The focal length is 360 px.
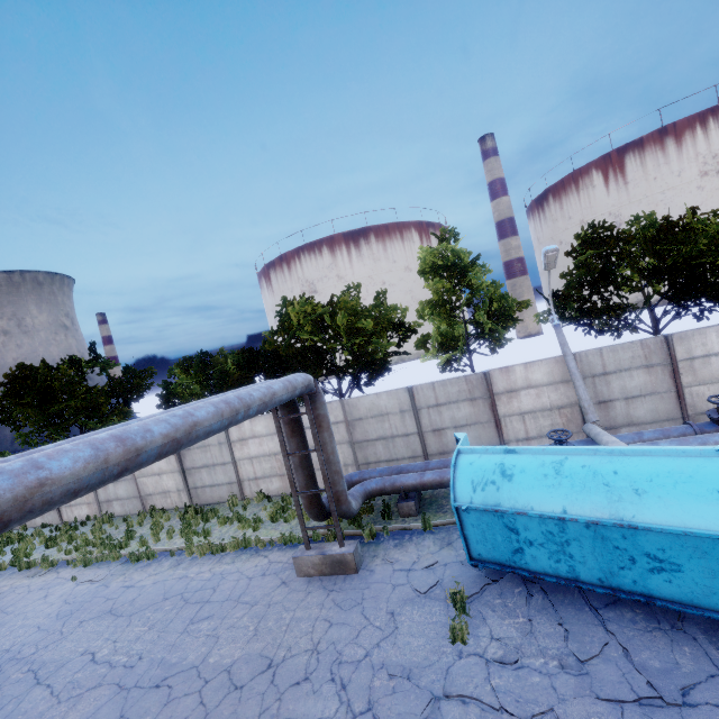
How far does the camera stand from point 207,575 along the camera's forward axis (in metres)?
10.9

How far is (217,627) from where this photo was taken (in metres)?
8.52

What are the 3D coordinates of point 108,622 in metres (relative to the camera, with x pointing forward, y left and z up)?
(9.71, 6.78, -7.12)

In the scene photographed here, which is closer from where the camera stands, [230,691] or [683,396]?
[230,691]

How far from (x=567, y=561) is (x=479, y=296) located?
15.1m

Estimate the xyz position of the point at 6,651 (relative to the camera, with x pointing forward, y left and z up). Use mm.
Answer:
(9539, 9375, -7736)

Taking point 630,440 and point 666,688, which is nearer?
point 666,688

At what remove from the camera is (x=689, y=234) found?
13.7 m

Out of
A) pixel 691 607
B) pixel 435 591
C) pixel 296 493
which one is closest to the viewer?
pixel 691 607

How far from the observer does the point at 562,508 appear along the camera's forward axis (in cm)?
632

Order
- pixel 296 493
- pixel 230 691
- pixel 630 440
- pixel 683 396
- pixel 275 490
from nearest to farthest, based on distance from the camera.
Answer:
pixel 230 691
pixel 296 493
pixel 630 440
pixel 683 396
pixel 275 490

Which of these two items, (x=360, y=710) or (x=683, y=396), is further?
(x=683, y=396)

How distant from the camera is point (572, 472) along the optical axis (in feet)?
21.5

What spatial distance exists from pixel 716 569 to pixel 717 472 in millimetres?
1354

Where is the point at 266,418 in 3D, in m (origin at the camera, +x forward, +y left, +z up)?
(15.92, 4.10, -2.61)

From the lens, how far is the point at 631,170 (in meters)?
66.4

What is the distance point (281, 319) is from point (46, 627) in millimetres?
13371

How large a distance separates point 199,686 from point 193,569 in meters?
5.06

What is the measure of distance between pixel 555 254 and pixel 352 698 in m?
12.6

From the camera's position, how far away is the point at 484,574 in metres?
8.16

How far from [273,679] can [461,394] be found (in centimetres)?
991

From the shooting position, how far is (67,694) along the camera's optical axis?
24.7ft

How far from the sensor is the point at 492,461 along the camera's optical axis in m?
7.69
